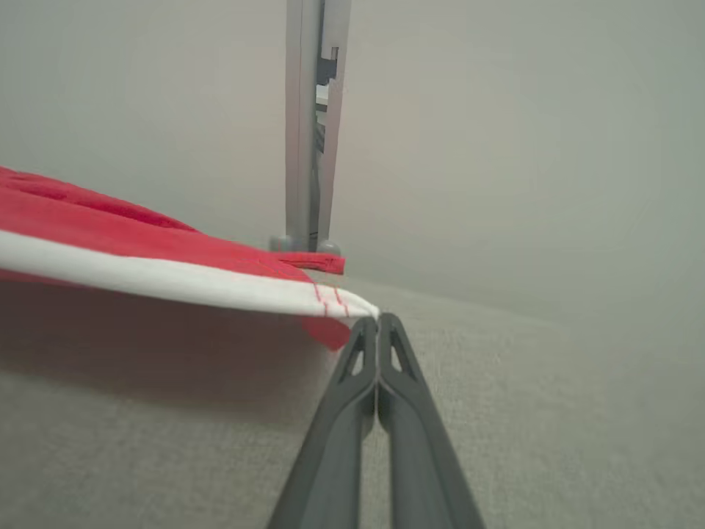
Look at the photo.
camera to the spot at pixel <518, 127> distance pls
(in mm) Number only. 434
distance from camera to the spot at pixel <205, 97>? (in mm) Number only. 501
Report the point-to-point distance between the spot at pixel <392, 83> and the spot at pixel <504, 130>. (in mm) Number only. 146
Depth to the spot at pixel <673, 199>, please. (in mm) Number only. 423
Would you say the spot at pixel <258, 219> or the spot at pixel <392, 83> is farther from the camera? spot at pixel <258, 219>
